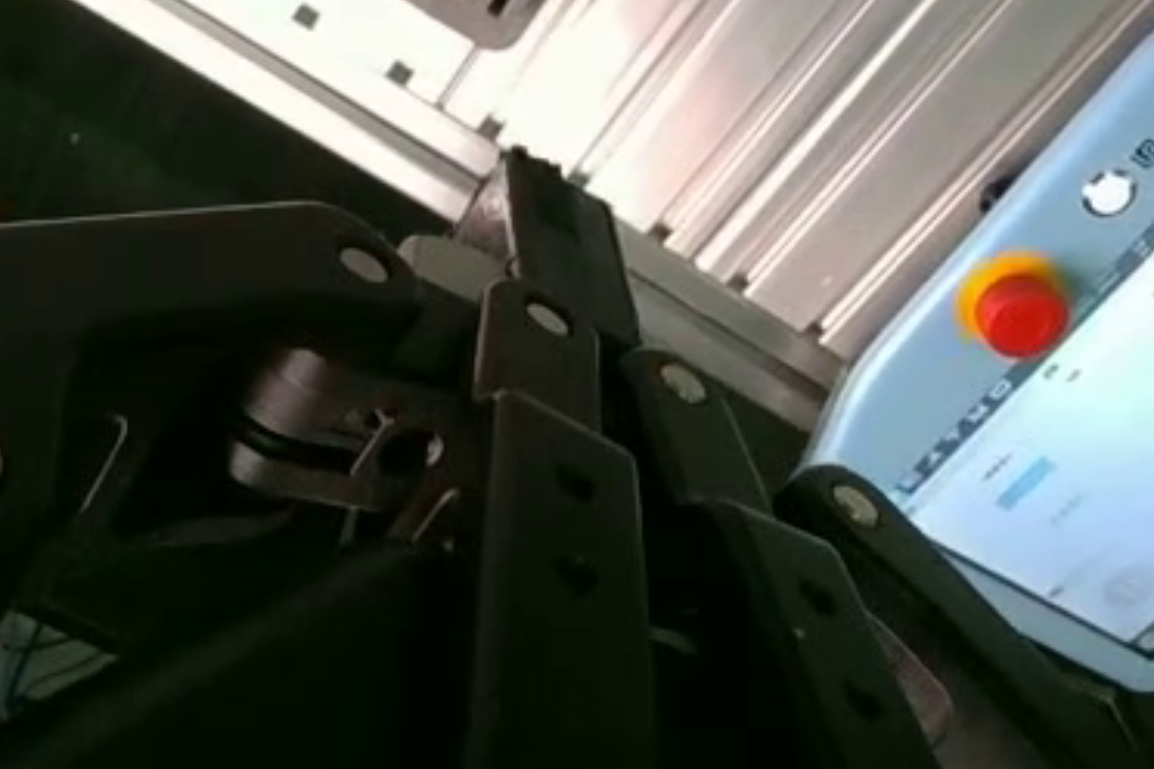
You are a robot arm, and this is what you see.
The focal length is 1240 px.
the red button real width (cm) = 3.1
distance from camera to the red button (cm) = 42.7
